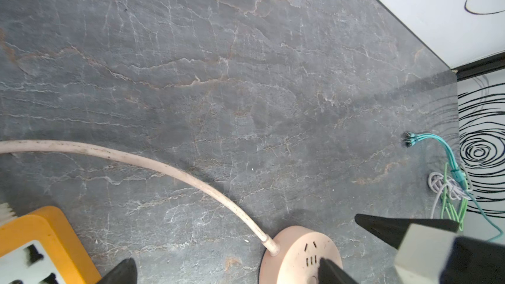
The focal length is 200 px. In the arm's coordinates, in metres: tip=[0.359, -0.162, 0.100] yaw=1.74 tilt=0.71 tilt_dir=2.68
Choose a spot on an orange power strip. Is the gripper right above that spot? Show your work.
Orange power strip: at (9, 278)
Going straight down, the gripper lands at: (177, 224)
Gap right in the image: about -0.099 m
Gap up in the image: about -0.010 m
Image right, in the arm's axes = (cos(yaw), sin(yaw)) = (cos(1.74), sin(1.74)) = (-0.168, 0.986)
Image up, in the arm's axes = (-sin(yaw), cos(yaw)) = (-0.986, -0.168)
Move = gap right * image right + gap up * image up = -0.099 * (-0.168, 0.986) + (-0.010) * (-0.986, -0.168) = (0.026, -0.096) m
Target = tip + move = (0.359, -0.162) + (0.026, -0.096) = (0.385, -0.258) m
Length of the move = sqrt(0.026^2 + (-0.096)^2) = 0.099 m
Lined up (within 0.02 m)? 0.099 >= 0.02, so no
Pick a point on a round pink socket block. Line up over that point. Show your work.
Round pink socket block: at (295, 278)
Going straight down, the gripper lands at: (177, 224)
Gap right in the image: about 0.112 m
Gap up in the image: about -0.056 m
Image right, in the arm's axes = (cos(yaw), sin(yaw)) = (cos(1.74), sin(1.74)) = (-0.168, 0.986)
Image up, in the arm's axes = (-sin(yaw), cos(yaw)) = (-0.986, -0.168)
Move = gap right * image right + gap up * image up = 0.112 * (-0.168, 0.986) + (-0.056) * (-0.986, -0.168) = (0.036, 0.120) m
Target = tip + move = (0.359, -0.162) + (0.036, 0.120) = (0.395, -0.042) m
Length of the move = sqrt(0.036^2 + 0.120^2) = 0.125 m
Lined up to begin with (within 0.02 m)? 0.125 >= 0.02, so no
